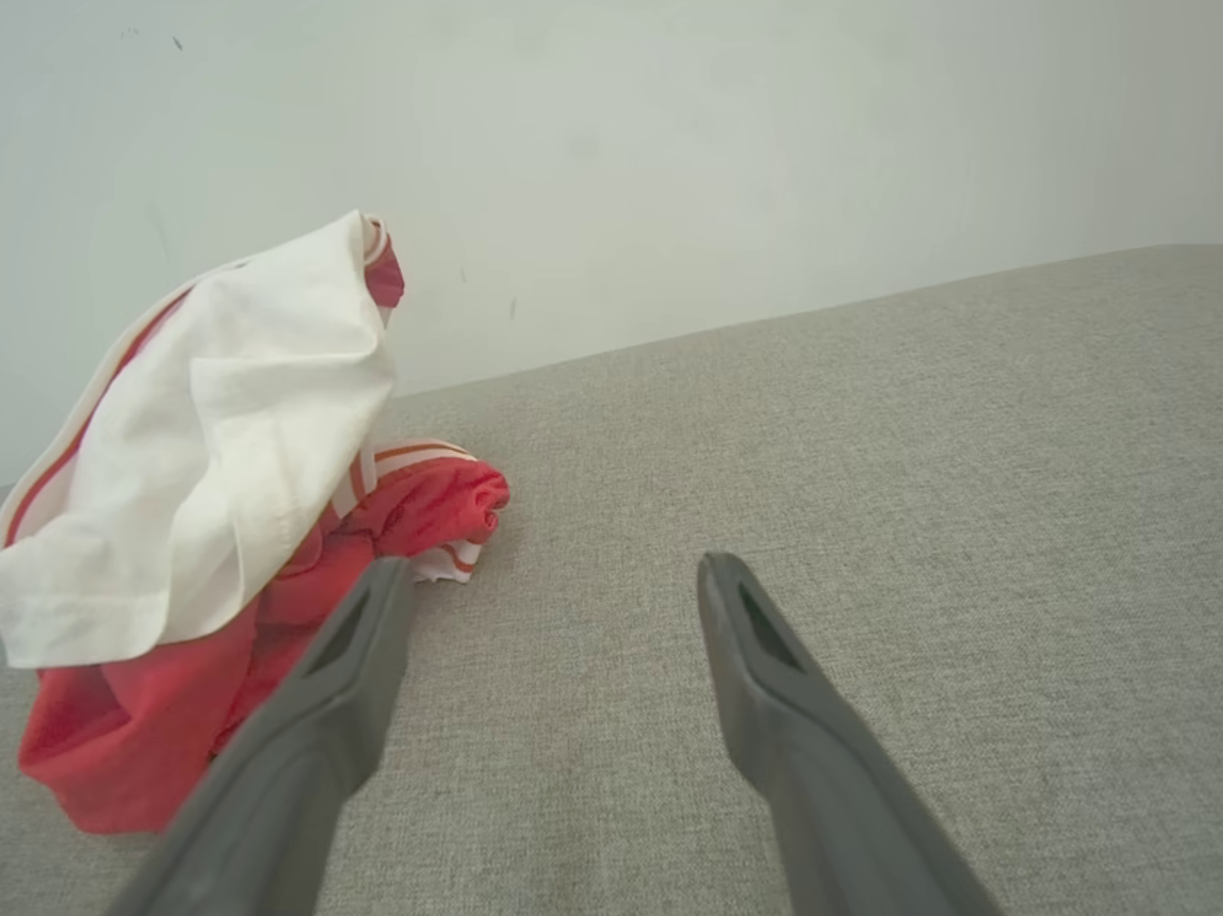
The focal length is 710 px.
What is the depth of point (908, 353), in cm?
33.7
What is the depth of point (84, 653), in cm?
17.3
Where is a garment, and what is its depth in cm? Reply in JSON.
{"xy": [137, 719], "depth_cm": 18.0}
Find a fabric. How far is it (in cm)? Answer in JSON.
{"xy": [156, 516], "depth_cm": 18.4}
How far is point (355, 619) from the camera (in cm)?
9.7
